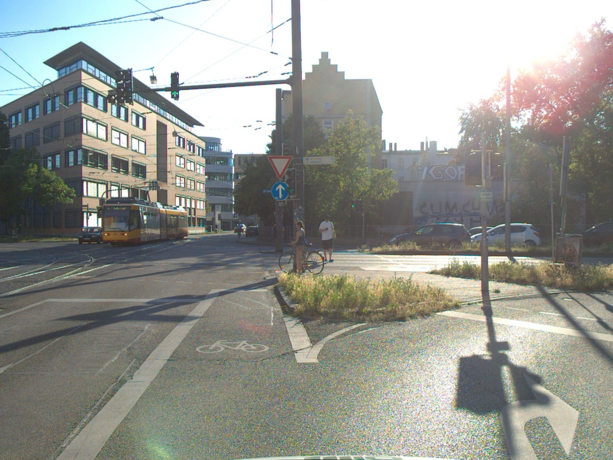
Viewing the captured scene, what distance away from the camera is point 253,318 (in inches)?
384

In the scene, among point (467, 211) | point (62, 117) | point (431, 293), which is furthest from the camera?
point (62, 117)

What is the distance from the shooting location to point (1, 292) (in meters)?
13.5

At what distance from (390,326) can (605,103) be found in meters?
58.8

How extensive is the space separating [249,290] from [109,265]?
404 inches

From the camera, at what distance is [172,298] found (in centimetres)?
1251

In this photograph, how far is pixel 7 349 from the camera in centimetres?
723

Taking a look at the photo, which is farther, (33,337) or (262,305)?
(262,305)

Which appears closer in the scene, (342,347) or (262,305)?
(342,347)

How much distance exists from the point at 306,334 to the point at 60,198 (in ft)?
215

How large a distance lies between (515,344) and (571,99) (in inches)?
2852

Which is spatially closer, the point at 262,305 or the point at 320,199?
the point at 262,305

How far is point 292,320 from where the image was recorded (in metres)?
9.49

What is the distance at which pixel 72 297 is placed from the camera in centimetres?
1252

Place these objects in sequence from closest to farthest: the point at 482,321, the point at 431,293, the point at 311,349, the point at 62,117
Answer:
the point at 311,349
the point at 482,321
the point at 431,293
the point at 62,117

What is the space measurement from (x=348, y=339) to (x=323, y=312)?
221 cm

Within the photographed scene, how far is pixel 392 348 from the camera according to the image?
7.42 metres

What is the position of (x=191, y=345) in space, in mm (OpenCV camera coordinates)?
(-1375, 1320, 7459)

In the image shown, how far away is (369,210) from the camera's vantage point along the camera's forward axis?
155ft

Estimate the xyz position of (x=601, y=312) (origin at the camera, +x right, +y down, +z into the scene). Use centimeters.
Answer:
(510, 136, 1059)

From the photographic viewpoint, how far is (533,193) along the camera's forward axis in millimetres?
42143

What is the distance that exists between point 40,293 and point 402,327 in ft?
26.6

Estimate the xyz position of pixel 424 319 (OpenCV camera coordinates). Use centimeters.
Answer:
(186, 135, 973)
